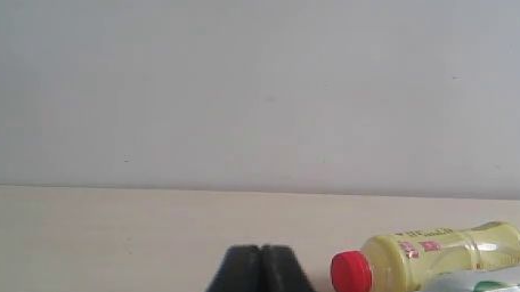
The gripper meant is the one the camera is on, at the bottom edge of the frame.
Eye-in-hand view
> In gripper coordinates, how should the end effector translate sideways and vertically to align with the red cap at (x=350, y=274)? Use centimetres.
7.8 to the right and 21.2 down
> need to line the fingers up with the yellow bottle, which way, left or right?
right
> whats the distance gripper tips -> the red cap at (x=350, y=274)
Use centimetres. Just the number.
38.9
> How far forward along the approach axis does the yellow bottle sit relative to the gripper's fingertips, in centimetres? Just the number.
31.8
